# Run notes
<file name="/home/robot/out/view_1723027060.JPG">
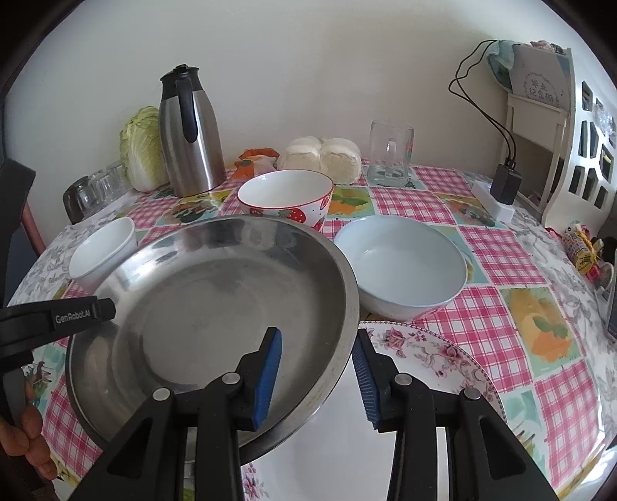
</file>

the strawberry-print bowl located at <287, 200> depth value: 298 millimeters.
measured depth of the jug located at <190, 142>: 317 millimeters.
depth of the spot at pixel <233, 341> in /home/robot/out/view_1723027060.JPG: 153 millimeters.
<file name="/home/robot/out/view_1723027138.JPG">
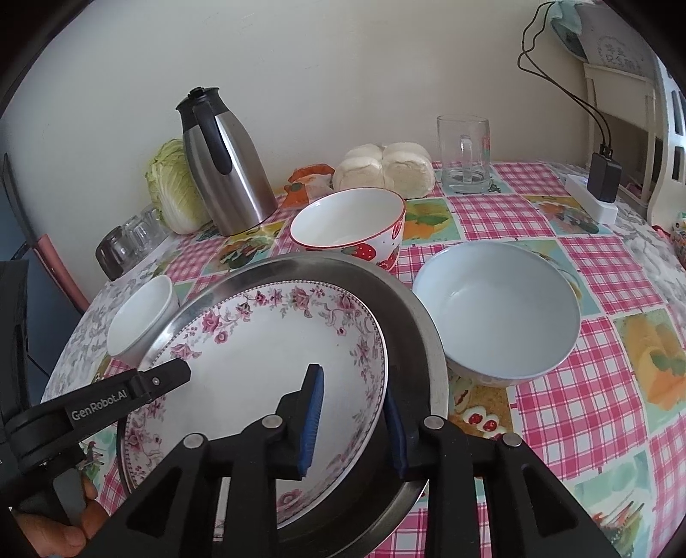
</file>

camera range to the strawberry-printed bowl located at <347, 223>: 276 millimeters.
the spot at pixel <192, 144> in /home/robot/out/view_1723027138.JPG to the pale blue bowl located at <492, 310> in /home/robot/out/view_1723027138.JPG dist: 465 millimeters.
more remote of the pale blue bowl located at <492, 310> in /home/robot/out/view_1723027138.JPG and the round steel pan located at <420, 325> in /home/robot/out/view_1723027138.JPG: The pale blue bowl.
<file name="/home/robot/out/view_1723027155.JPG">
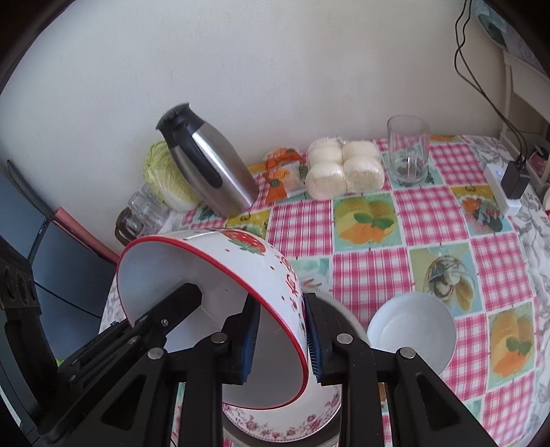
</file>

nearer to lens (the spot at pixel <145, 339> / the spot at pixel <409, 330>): The spot at pixel <145, 339>.
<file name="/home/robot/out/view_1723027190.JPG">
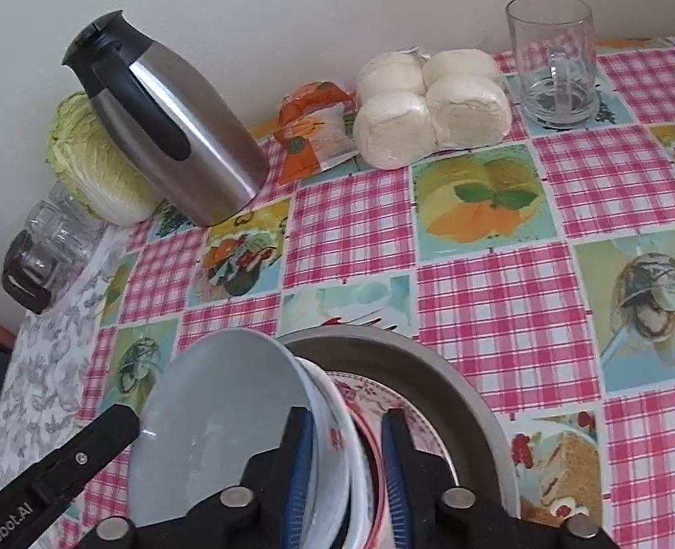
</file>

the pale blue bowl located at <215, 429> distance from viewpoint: 172 millimeters.
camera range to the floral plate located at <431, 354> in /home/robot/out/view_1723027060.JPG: 150 millimeters.
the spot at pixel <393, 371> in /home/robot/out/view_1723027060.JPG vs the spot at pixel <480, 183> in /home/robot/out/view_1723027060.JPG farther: The spot at pixel <480, 183> in /home/robot/out/view_1723027060.JPG.
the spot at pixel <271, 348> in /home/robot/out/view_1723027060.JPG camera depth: 97 millimeters.
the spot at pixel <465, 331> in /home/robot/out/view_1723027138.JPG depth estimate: 163 millimeters.
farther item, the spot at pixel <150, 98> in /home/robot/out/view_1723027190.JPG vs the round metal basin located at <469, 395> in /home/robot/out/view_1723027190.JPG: The spot at pixel <150, 98> in /home/robot/out/view_1723027190.JPG.
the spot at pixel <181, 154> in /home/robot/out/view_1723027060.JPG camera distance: 359 millimeters.
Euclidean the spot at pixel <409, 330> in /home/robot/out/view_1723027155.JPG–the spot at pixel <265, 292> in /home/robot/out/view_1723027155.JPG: 227 millimeters.
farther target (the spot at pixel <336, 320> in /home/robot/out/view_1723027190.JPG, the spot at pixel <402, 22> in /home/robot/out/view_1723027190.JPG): The spot at pixel <402, 22> in /home/robot/out/view_1723027190.JPG.
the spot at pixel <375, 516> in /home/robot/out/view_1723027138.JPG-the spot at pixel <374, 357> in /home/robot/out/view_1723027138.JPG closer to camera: The spot at pixel <375, 516> in /home/robot/out/view_1723027138.JPG.
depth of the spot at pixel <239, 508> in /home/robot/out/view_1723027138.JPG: 43 millimeters.
